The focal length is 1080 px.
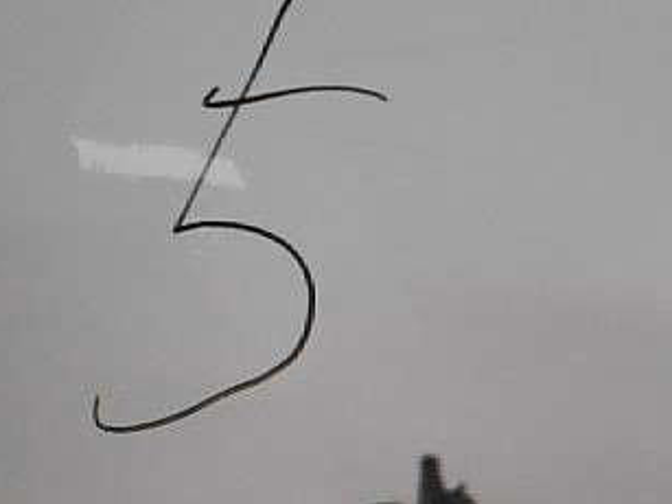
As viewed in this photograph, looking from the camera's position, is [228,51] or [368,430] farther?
[228,51]

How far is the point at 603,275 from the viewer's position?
37.2cm

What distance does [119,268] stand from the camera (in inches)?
17.70

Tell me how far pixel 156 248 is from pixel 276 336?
6.5cm

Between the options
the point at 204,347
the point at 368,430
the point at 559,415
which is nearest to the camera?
the point at 559,415

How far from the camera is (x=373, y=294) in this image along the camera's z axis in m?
0.405

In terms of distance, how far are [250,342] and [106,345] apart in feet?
0.217

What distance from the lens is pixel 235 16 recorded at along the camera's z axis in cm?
43.5

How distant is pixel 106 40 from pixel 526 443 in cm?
23.9

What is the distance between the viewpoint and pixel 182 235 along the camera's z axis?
0.439m

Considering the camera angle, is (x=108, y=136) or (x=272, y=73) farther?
(x=108, y=136)

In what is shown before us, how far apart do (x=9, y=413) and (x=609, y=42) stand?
0.942ft

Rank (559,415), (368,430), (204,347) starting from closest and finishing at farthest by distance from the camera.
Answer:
1. (559,415)
2. (368,430)
3. (204,347)

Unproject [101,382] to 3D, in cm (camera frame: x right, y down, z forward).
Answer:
(-9.6, 5.4, 44.9)

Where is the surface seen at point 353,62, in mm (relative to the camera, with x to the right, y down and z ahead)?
(7, -72, 414)

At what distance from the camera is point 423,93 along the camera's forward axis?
0.402 m

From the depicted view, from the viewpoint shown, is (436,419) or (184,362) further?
(184,362)

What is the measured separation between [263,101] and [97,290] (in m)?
0.105

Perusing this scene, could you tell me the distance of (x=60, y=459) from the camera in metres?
0.454

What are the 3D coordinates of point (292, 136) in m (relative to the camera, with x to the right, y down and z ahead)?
(-0.017, -0.045, 0.423)

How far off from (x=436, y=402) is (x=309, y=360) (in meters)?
0.053

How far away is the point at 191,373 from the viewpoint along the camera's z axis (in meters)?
0.433

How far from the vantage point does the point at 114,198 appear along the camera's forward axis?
0.452m
